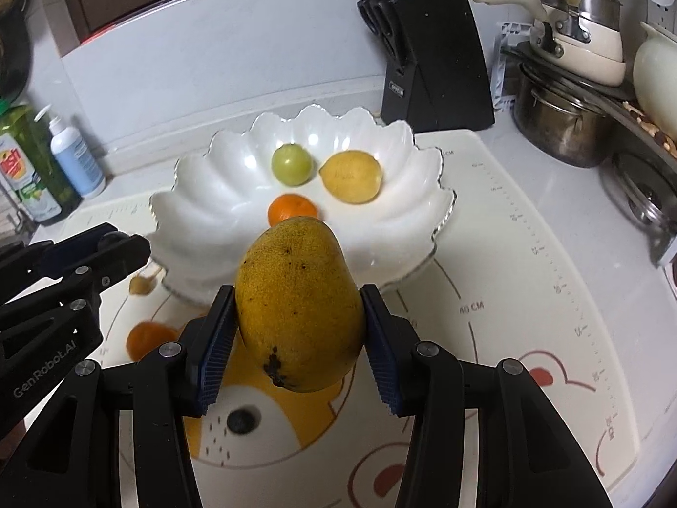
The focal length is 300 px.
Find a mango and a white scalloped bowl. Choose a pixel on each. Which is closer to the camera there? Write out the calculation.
Mango: pixel (302, 320), depth ≈ 9.3 cm
White scalloped bowl: pixel (213, 214), depth ≈ 33.5 cm
Compare the depths: 9.3 < 33.5
Closer: mango
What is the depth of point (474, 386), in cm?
6.3
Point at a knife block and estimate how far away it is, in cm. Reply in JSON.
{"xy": [438, 88], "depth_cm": 34.4}
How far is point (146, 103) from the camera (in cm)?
43.3
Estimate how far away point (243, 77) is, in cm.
43.1
